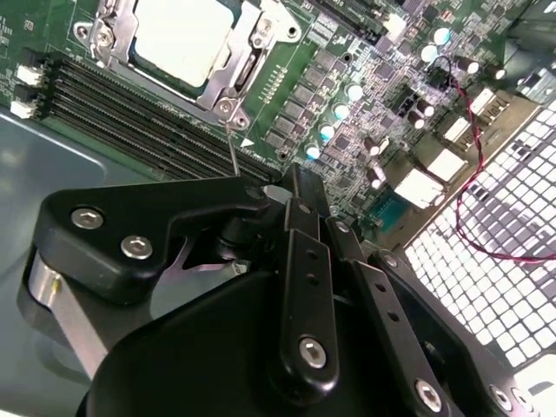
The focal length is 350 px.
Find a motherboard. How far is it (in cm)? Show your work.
Location: (327, 86)
Endpoints: (24, 119), (495, 119)
Size in pixels = 495 − 24 = 471 px
Real size ≈ 26.8 cm
Depth = focal length × real size ÷ size in pixels = 350 × 26.8 ÷ 471 = 19.9 cm
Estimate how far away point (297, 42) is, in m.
0.181
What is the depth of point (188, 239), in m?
0.098
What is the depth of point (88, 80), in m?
0.190
